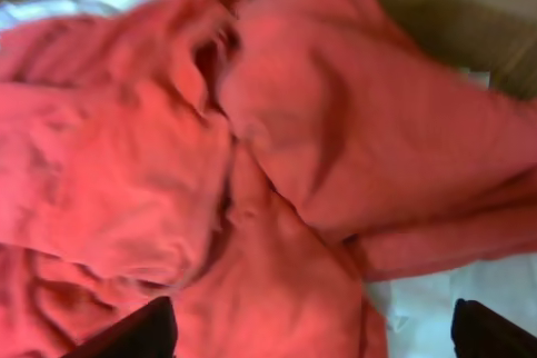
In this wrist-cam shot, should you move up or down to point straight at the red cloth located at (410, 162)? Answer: up
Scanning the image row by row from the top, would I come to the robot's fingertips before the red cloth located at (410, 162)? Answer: no
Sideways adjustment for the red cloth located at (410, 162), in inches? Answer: right 1.2
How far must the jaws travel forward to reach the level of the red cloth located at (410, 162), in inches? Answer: 1.8
